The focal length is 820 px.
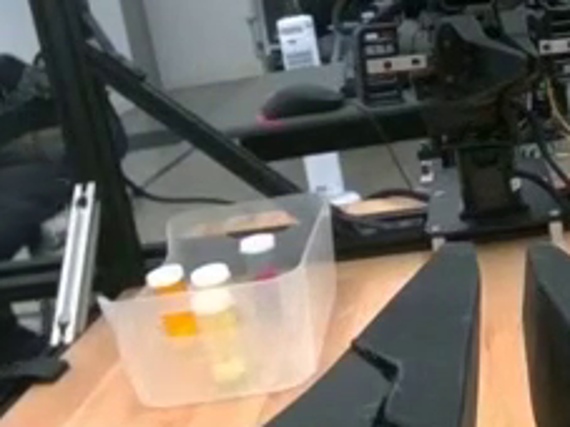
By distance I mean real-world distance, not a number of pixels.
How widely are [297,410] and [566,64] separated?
578mm

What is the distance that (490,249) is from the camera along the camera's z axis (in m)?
0.717

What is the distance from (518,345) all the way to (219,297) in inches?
7.98

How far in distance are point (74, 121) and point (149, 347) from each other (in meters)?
0.293

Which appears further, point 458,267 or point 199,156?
point 199,156

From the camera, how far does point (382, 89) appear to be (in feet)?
1.895

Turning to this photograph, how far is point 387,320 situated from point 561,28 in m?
0.551

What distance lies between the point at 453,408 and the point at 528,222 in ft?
2.215

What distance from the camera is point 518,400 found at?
0.484 metres

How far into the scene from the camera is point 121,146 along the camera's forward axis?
0.829 meters

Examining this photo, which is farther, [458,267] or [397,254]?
[397,254]

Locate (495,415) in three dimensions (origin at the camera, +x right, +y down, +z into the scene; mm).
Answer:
(126, 120, 477)

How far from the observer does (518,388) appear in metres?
0.496

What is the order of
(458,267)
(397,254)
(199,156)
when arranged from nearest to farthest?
1. (458,267)
2. (397,254)
3. (199,156)

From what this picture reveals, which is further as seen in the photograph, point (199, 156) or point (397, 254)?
point (199, 156)

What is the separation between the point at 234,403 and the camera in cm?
56.4

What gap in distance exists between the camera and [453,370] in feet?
0.229

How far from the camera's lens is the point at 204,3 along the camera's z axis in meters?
5.313

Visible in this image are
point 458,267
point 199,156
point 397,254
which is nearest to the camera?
point 458,267

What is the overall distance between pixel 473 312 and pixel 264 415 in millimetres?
473

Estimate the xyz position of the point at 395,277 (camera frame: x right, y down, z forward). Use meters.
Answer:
(0.098, 0.055, 0.705)

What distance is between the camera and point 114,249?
814mm

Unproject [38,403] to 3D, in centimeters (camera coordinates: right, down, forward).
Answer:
(-17.1, 13.4, 63.7)
